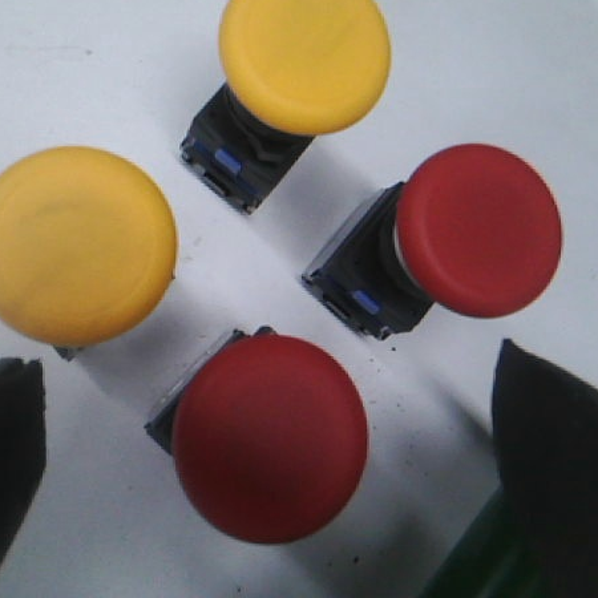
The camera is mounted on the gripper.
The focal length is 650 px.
The red button @ (271, 424) lies at a distance from the yellow button @ (73, 239) of about two inches.
